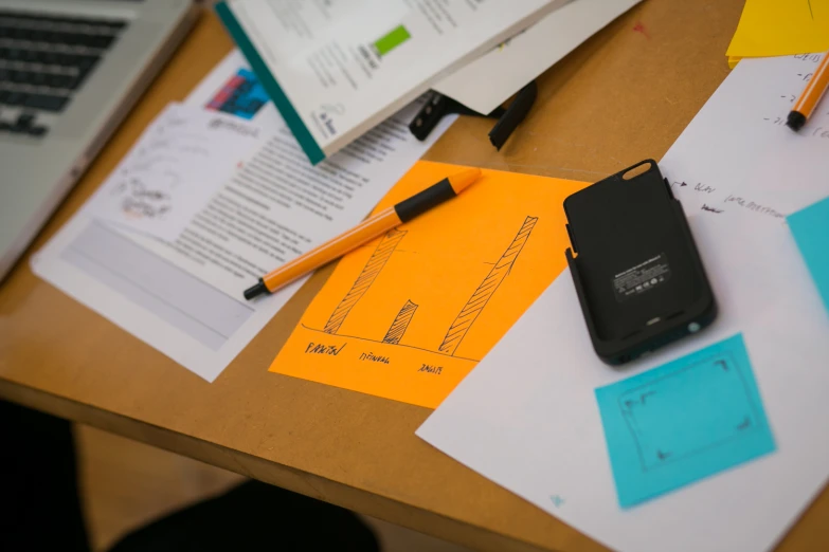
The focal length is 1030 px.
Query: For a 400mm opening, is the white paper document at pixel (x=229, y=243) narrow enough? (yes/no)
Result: yes
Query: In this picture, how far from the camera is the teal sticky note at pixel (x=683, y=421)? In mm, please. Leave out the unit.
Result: 531
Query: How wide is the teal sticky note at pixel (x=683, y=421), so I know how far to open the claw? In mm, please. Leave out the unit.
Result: 85
